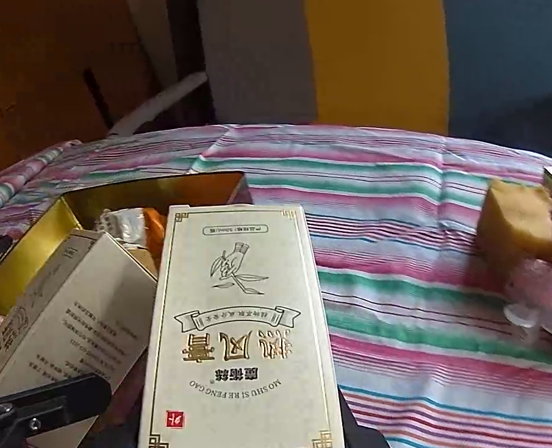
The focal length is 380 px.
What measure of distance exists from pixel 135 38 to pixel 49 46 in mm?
441

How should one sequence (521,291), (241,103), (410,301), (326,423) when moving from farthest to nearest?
(241,103), (410,301), (521,291), (326,423)

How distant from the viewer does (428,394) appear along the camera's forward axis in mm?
201

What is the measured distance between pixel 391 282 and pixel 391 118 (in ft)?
2.56

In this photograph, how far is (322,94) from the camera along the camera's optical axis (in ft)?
3.33

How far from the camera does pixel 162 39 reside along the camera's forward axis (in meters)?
1.46

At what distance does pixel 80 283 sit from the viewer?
0.15 meters

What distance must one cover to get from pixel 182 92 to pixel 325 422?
113.6 cm

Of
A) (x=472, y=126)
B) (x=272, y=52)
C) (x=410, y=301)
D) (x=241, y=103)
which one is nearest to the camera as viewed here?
(x=410, y=301)

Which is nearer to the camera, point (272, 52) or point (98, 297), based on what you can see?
point (98, 297)

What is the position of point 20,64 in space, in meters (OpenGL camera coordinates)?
(-0.832, 0.599, -0.985)

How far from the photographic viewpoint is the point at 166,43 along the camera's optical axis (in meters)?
1.47

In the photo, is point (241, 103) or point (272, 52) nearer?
point (272, 52)

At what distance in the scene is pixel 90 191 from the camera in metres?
0.42

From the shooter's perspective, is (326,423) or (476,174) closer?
(326,423)

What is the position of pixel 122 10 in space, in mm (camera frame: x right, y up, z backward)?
(-622, 972, -1359)

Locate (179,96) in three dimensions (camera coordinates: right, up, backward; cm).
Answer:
(-28.0, 39.7, -106.8)

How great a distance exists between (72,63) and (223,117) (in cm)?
63.5

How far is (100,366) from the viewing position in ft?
0.47

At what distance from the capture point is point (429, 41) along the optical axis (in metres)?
0.81

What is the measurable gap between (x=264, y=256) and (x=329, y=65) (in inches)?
37.96

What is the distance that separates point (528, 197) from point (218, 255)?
0.876 feet

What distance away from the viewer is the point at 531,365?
20.0 cm
